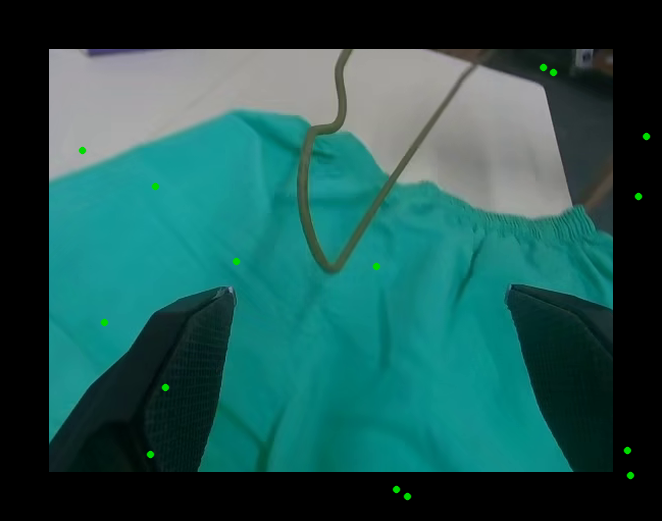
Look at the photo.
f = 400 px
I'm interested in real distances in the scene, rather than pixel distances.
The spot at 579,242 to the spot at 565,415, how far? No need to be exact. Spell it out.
two hundred eighty-six millimetres
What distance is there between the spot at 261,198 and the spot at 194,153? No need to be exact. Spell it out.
sixty-one millimetres
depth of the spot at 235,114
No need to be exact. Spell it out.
three hundred millimetres
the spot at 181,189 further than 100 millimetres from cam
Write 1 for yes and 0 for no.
1
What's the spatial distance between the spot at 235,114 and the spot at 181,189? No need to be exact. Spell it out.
seventy-five millimetres
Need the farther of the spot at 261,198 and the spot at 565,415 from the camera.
the spot at 261,198
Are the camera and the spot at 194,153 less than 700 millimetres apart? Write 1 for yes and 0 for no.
1
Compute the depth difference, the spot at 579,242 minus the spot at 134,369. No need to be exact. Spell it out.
two hundred fifty millimetres
